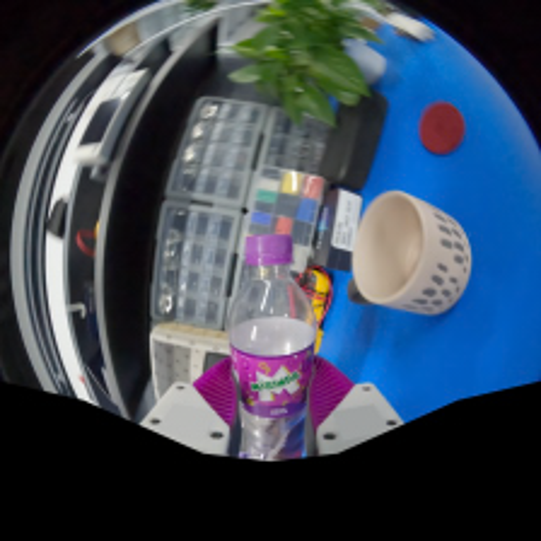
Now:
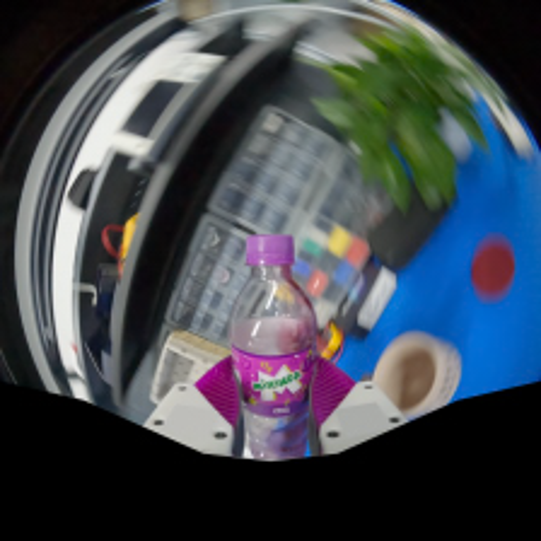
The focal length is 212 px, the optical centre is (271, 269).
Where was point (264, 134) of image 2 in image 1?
[201, 121]
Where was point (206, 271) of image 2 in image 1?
[176, 254]
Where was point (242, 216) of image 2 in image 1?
[197, 191]
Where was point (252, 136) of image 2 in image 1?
[191, 126]
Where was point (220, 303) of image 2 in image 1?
[198, 282]
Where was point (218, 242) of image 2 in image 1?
[181, 223]
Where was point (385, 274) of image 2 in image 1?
[344, 191]
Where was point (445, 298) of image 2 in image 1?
[411, 181]
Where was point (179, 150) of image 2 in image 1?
[126, 145]
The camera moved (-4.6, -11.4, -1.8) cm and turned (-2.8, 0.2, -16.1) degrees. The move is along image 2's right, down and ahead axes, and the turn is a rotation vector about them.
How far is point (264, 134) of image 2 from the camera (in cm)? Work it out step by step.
In image 1: (201, 121)
Lens distortion: too large to triangulate
Estimated depth ≈ 38.1 cm
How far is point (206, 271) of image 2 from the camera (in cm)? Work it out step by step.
In image 1: (176, 254)
Lens distortion: too large to triangulate
Estimated depth ≈ 44.2 cm
